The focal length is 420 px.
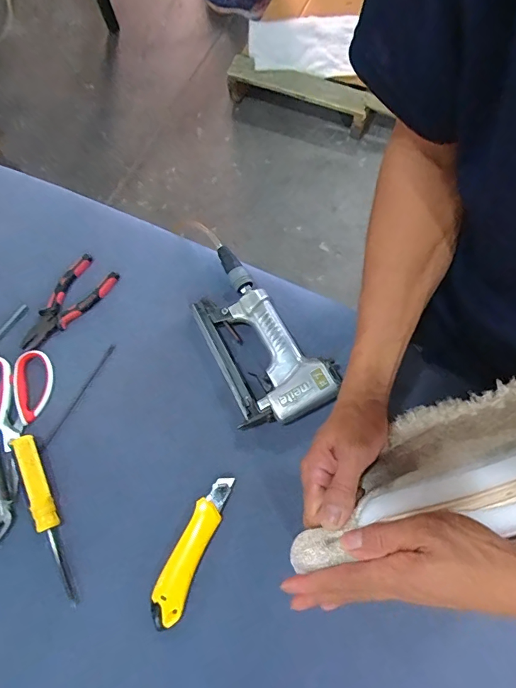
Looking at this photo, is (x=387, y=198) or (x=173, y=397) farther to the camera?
(x=173, y=397)

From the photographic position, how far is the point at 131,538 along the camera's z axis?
0.48 m

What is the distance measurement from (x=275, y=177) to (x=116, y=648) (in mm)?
1411

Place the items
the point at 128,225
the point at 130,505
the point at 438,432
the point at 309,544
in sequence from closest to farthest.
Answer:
the point at 309,544
the point at 438,432
the point at 130,505
the point at 128,225

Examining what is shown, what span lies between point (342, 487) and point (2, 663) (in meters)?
0.43

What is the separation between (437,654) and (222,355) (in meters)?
0.41

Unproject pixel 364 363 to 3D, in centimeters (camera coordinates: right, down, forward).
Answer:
(9.3, 1.7, 36.7)

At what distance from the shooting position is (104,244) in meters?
0.60

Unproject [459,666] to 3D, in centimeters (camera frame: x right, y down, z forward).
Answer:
(21.7, 34.7, 45.2)

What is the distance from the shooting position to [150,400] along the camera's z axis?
54.2cm

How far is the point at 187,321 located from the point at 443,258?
0.33 m

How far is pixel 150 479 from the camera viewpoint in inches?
19.81

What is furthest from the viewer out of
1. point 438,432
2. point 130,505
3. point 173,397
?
point 173,397

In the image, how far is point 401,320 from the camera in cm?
36.5

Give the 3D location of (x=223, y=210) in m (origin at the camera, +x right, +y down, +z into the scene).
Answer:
(-0.121, -0.460, 1.452)

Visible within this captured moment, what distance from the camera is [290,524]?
19.17 inches

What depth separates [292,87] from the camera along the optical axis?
1494 millimetres

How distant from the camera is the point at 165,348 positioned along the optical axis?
56.1cm

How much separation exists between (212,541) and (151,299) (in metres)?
0.32

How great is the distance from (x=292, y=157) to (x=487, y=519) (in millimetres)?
1439

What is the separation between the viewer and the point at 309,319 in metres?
0.57

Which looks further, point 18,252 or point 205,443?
point 18,252

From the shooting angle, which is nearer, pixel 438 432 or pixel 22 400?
pixel 438 432
